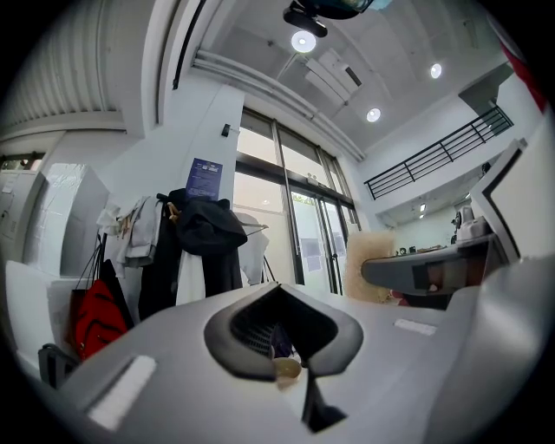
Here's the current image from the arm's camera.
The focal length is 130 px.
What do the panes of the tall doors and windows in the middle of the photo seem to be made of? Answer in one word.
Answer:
Glass
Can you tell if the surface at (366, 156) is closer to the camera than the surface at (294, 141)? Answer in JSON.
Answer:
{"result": false}
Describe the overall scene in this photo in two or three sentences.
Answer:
This is a wide-angle view of a bright, white-walled indoor space with a high ceiling, round lights and tall framed windows and doors. Dark and grey clothes hang on the left near a red bag, and a counter stands on the right below an upper level with a black railing. Part of the gripper fills the foreground.
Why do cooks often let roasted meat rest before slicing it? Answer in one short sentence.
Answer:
Resting helps the meat keep more of its juices when it is cut.
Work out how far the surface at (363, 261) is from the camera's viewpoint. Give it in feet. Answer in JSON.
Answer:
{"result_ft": 0.4}
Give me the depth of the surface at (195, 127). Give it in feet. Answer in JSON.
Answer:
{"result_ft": 4.0}
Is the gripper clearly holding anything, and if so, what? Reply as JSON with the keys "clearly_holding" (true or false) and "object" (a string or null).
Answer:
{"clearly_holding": false, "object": null}
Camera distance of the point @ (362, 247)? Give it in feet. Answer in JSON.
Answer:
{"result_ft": 0.4}
